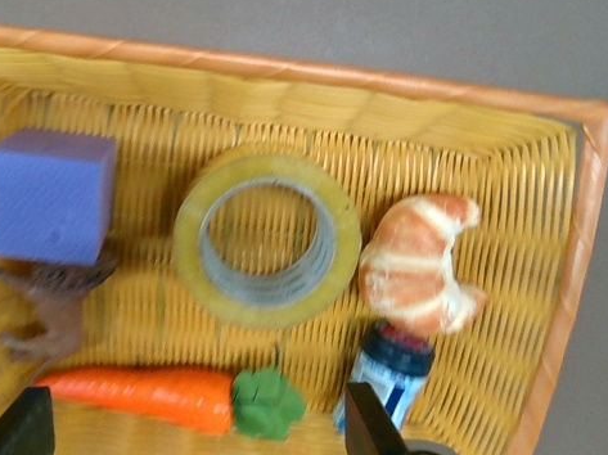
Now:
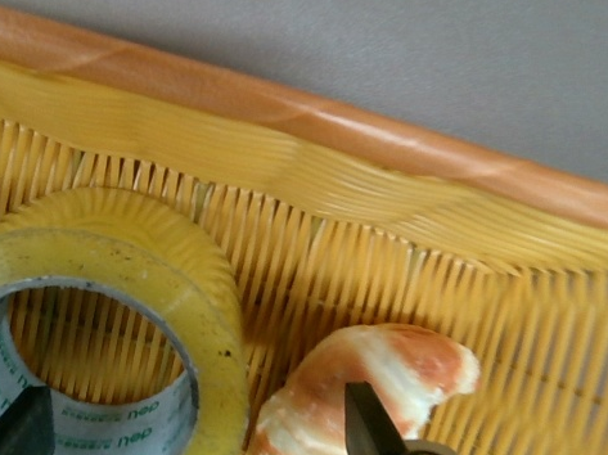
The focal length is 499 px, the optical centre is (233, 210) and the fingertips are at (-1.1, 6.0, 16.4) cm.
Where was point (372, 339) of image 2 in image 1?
[417, 200]
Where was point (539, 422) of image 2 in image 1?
[518, 236]
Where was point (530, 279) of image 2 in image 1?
[500, 157]
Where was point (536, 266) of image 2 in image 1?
[502, 148]
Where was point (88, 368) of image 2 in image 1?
[252, 254]
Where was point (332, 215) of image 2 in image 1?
[383, 138]
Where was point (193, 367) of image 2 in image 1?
[329, 219]
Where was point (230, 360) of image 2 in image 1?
[348, 212]
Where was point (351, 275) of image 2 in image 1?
[399, 173]
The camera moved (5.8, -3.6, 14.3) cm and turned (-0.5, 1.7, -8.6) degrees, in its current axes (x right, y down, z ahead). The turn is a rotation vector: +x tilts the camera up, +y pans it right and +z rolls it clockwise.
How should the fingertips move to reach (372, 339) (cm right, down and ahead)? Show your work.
Same point in image 1: (417, 200)
Lens distortion: small
Corrected for the turn = (417, 200) rotated by (0.5, -1.7, 8.6) degrees = (400, 222)
Shift in y = 222 − 339 = -117 px
Pixels from centre = 222 − 210 = 12 px
Depth = (focal length × move down − pixels from centre × move ahead) / shift = (499 × (-3.6) − 12 × 14.3) / (-117) = (-1796.4 − 171.6) / (-117) = -1968 / (-117) = 16.8 cm
Right of the camera = (x − centre x) × depth / focal length = (372 − 233) × 16.8 / 499 = 4.7 cm
Down from the camera = (y − centre y) × depth / focal length = (339 − 210) × 16.8 / 499 = 4.3 cm
Offset = (right, down, depth) − fingertips = (4.7, 4.3, 16.8) − (-1.1, 6.0, 16.4) = (5.8, -1.7, 0.4) cm
Between the fingers? no
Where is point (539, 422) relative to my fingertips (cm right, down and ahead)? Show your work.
Same point in image 1: (518, 236)
Lens distortion: small
Corrected for the turn = (518, 236) rotated by (0.5, -1.7, 8.6) degrees = (492, 272)
Shift in y = 272 − 422 = -150 px
Pixels from centre = 272 − 210 = 62 px
Depth = (focal length × move down − pixels from centre × move ahead) / shift = (499 × (-3.6) − 62 × 14.3) / (-150) = (-1796.4 − 886.6) / (-150) = -2683 / (-150) = 17.9 cm
Right of the camera ≈ 11.1 cm
Down from the camera ≈ 7.7 cm
Offset = (right, down, depth) − fingertips = (11.1, 7.7, 17.9) − (-1.1, 6.0, 16.4) = (12.2, 1.7, 1.5) cm
Between the fingers? no
